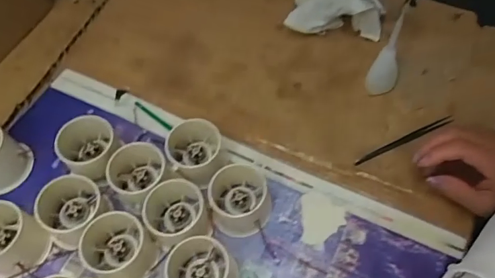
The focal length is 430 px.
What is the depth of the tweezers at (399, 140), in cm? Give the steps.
Opposite edges: (354, 164), (451, 117)
Real span parallel to the image plane ≈ 11.5 cm
Span in pixels = √((451 - 354)² + (164 - 117)²) = 108 px
Depth = focal length · real span / span in pixels = 430 · 11.5 / 108 = 45.8 cm
